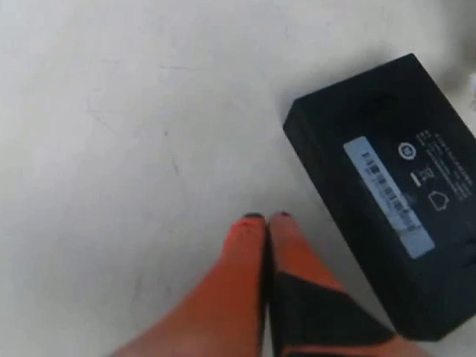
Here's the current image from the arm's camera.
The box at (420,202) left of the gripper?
No

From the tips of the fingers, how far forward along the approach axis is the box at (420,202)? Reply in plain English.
Along the gripper's pointing direction, the box at (420,202) lies ahead of the fingertips by 0.016 metres.

